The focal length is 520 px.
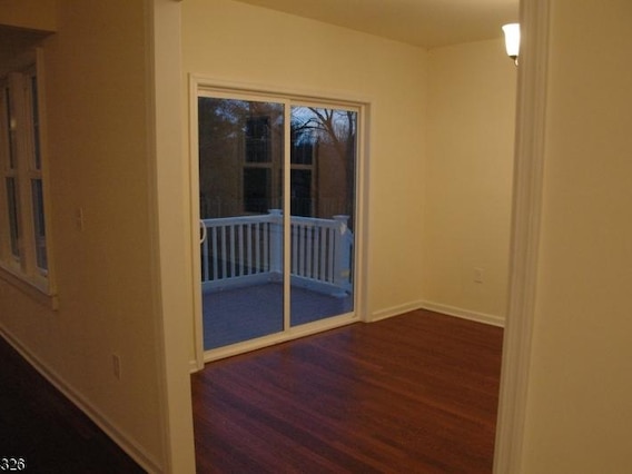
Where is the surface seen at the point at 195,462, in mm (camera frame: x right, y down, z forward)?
(-576, 1075, 2503)

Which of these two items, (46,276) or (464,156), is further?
(464,156)

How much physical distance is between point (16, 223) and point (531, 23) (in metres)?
4.30

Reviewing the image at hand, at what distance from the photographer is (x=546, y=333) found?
1179 mm

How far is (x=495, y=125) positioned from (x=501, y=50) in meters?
0.64

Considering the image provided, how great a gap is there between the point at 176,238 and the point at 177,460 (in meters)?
0.98

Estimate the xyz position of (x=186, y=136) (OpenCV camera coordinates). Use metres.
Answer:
(-0.89, -0.69, 3.60)

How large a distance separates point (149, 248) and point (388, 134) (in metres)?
3.16

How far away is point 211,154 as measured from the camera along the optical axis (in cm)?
386

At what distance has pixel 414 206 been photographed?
17.3 feet

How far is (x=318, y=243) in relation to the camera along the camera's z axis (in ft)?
15.5

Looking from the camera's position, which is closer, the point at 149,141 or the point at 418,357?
the point at 149,141

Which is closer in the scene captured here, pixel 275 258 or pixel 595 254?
pixel 595 254

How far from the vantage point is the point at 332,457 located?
263 centimetres

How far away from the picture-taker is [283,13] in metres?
3.97

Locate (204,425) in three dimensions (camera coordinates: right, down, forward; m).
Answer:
(-0.63, 1.07, 2.97)

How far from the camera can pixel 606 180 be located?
106 centimetres

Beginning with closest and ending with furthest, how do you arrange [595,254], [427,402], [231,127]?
[595,254], [427,402], [231,127]

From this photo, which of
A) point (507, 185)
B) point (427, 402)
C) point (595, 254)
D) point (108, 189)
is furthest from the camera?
point (507, 185)

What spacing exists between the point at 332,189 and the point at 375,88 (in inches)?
39.2

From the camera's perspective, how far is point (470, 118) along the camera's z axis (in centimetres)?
489

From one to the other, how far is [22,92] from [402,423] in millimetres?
3352

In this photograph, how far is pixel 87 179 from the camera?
280 centimetres
